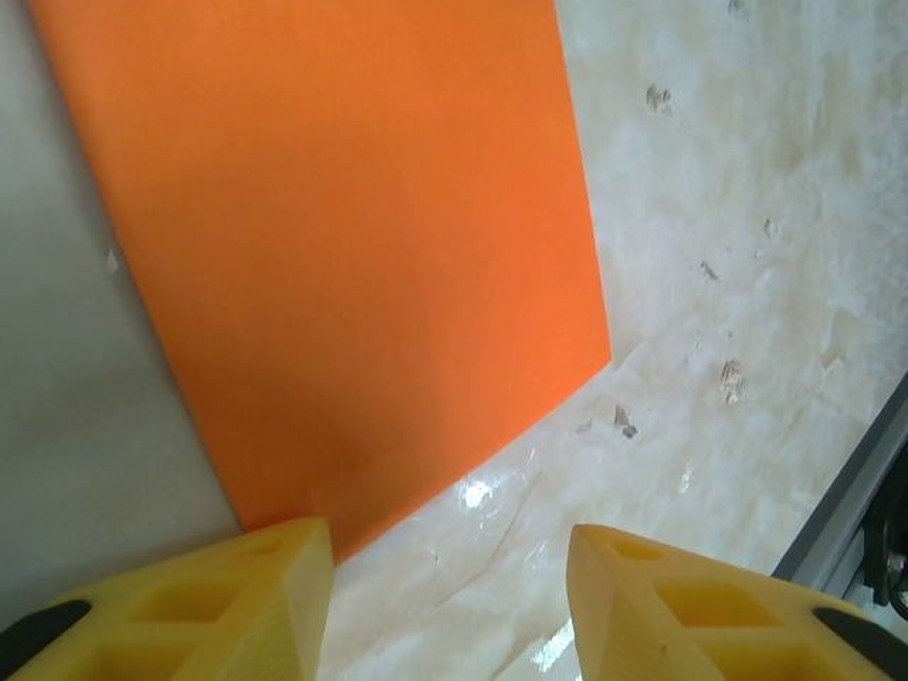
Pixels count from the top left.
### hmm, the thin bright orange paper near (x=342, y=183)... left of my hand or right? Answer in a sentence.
For alignment with the thin bright orange paper near (x=342, y=183), the direction of travel is left.

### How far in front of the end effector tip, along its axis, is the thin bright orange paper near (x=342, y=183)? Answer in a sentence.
The forward distance from the fingertips along the approach axis to the thin bright orange paper near (x=342, y=183) is 2.3 centimetres.

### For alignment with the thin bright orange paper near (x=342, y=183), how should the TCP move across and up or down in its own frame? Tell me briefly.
Shift 1.8 centimetres to the left and 5.6 centimetres up.

